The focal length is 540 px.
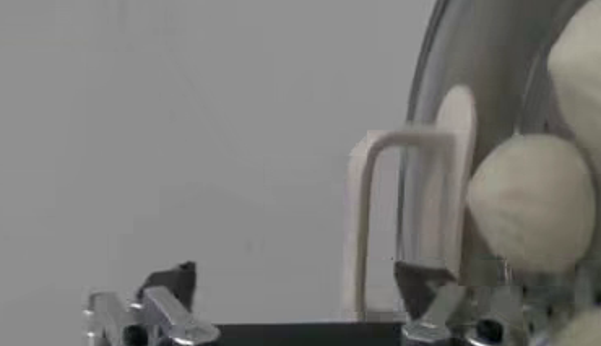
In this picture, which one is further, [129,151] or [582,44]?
[129,151]

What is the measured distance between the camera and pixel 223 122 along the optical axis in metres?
0.529

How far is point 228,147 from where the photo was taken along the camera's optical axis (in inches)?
20.94

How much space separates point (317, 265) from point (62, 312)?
26.5 cm

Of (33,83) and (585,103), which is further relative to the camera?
(33,83)

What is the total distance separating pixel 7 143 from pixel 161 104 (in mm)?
160

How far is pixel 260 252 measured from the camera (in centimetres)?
54.4

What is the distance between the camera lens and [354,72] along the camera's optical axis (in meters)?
0.533

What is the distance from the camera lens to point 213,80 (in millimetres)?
524

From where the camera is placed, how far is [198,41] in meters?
0.518

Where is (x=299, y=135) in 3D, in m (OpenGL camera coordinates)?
(-0.002, 0.038, -0.536)

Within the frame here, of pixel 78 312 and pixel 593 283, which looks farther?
pixel 78 312

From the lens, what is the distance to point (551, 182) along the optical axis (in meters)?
0.273

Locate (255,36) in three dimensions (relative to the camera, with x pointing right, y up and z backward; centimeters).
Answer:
(-4.5, 13.5, -52.0)

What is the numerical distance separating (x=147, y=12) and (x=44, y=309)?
318mm

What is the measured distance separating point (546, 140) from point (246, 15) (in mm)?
324

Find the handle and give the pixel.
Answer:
[359,221]

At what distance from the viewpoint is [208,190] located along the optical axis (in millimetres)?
535
